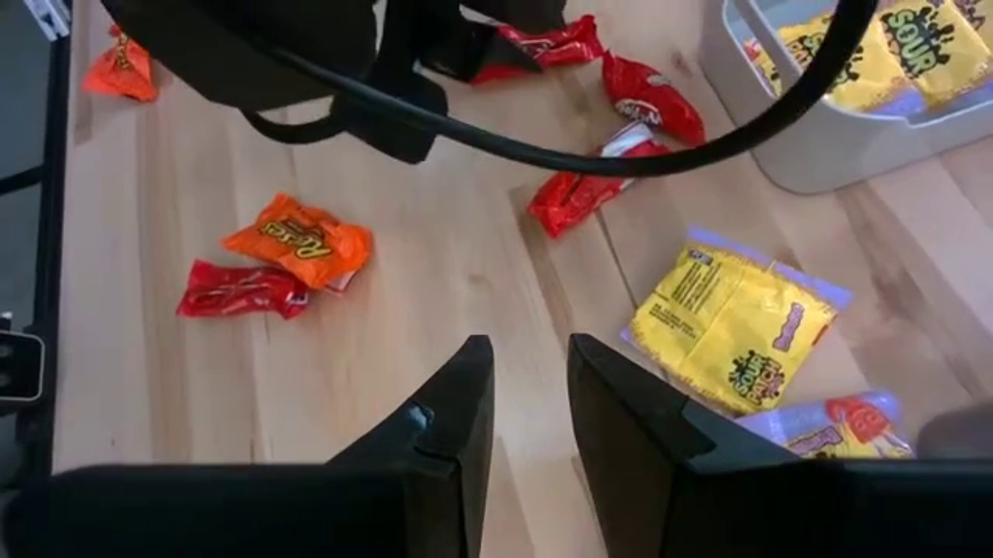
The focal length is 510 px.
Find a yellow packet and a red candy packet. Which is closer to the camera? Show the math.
Yellow packet: at (736, 315), depth ≈ 24.1 cm
Red candy packet: at (646, 99), depth ≈ 28.5 cm
Comparison: 24.1 < 28.5
Closer: yellow packet
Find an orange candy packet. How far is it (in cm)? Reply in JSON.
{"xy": [298, 239], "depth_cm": 29.8}
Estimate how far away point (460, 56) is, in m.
0.237
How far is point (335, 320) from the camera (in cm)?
30.1
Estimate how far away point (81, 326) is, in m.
0.336
